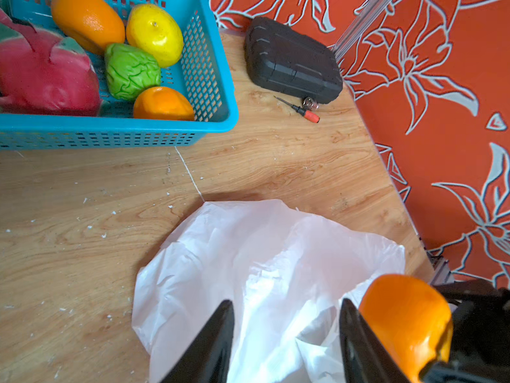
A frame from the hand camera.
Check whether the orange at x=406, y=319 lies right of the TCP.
yep
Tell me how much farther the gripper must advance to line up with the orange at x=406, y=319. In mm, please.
30
